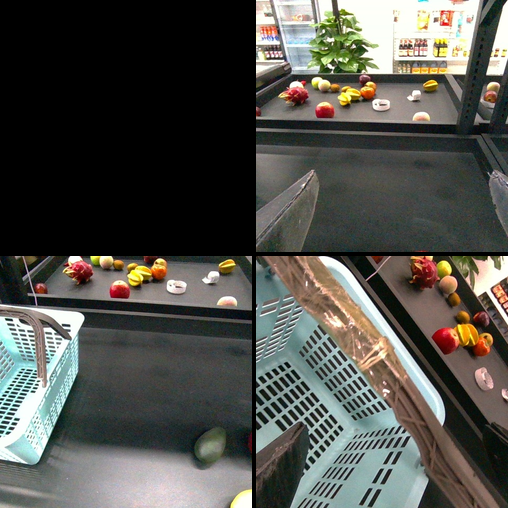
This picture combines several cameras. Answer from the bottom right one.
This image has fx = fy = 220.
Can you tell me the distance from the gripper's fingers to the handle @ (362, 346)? Approximately 40mm.
